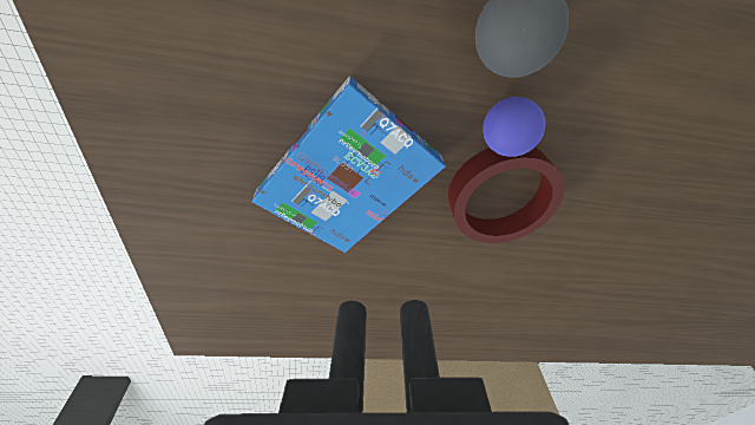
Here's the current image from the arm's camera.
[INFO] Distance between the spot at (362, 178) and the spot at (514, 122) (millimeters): 120 mm
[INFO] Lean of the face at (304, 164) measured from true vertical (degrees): 90°
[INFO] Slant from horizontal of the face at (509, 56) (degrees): 35°
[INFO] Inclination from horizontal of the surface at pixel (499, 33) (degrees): 49°
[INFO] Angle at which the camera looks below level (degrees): 49°
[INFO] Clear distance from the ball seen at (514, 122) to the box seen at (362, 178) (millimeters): 35 mm
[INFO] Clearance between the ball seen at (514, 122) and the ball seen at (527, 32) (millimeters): 20 mm
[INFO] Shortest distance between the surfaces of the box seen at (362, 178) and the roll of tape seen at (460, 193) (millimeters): 23 mm
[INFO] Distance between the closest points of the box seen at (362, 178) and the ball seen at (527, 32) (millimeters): 68 mm
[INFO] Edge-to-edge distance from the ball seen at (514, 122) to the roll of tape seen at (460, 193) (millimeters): 5 mm
